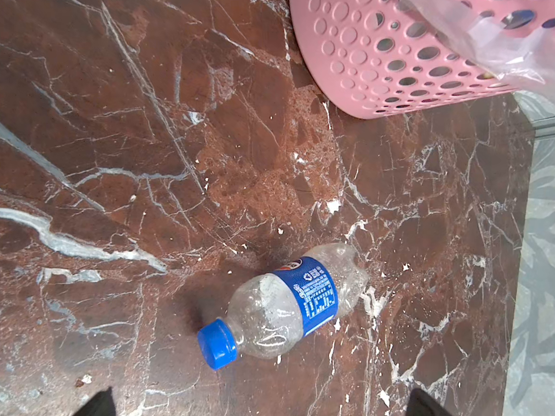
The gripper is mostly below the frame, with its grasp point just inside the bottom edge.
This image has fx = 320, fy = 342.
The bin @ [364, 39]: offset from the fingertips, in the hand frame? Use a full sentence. The gripper-frame move from the fingertips to the bin @ [364, 39] is 8.8cm to the right, 9.7cm up and 23.4cm forward.
